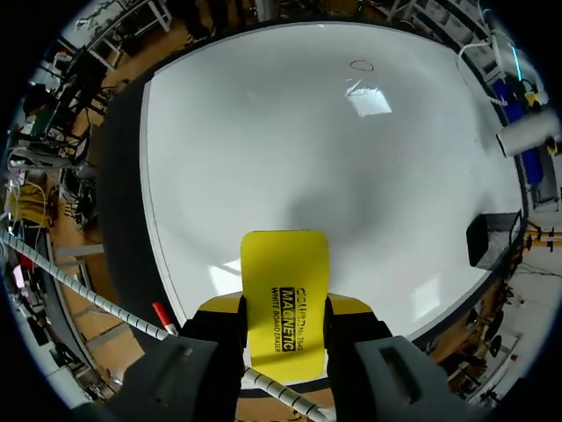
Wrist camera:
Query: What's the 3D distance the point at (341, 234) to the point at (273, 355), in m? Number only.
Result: 0.143
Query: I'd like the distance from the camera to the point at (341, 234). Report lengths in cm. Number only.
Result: 19.5
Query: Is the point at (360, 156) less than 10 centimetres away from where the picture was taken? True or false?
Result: false
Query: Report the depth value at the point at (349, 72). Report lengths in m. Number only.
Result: 0.202
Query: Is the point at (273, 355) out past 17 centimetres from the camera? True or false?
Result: false
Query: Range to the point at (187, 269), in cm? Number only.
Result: 19.8
